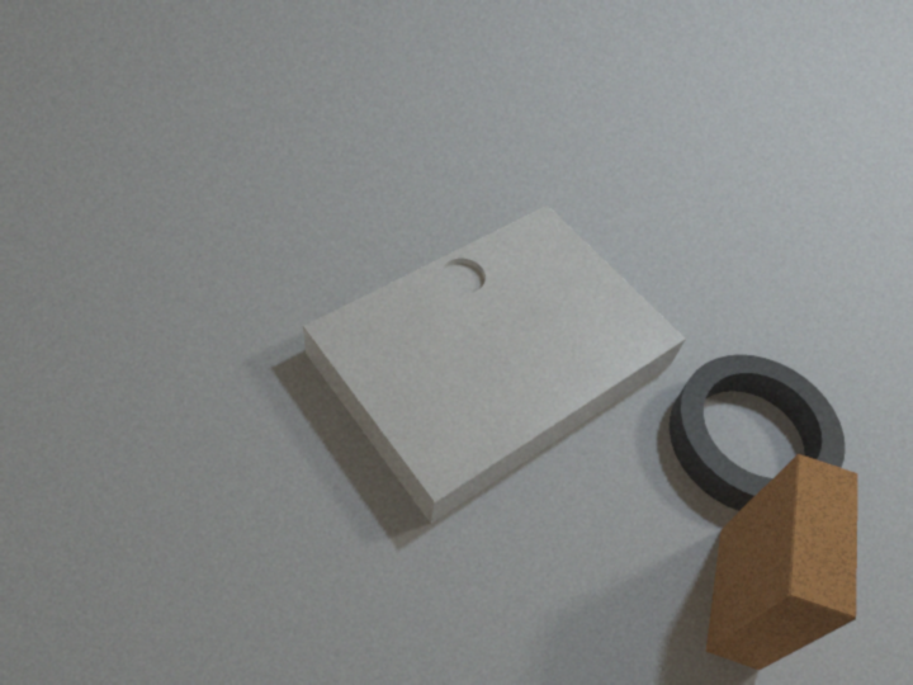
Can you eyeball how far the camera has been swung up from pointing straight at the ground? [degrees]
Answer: 35
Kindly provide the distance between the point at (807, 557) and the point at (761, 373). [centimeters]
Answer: 18.0
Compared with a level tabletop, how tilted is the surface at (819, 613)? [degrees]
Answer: 89
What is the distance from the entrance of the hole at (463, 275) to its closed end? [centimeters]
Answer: 0.5
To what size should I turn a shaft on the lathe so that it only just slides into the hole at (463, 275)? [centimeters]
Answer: 3.1
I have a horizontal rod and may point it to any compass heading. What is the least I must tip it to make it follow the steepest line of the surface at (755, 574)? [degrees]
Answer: 90
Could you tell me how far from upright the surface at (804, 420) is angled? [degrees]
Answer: 0
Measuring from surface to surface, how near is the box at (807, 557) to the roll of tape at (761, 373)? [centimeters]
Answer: 1.7
